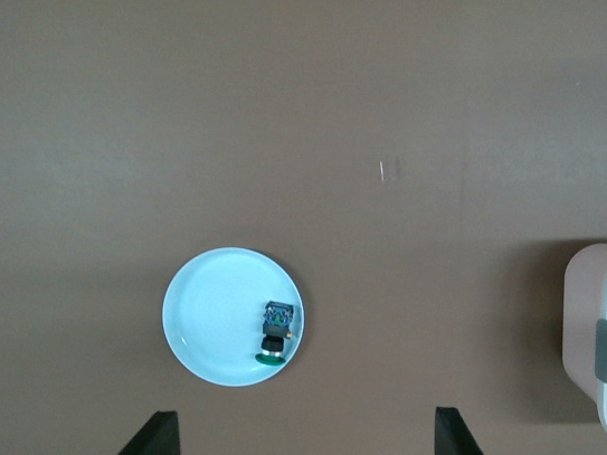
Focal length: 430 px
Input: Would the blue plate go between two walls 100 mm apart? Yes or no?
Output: No
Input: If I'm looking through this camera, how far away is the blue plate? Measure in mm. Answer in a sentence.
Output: From where the picture was taken, the blue plate is about 576 mm away.
